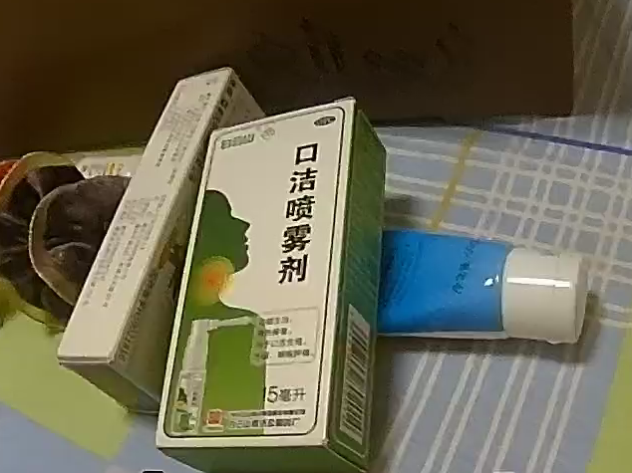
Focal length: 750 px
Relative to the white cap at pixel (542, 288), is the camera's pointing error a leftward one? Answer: Yes.
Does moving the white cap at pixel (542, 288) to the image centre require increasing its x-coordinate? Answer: No.
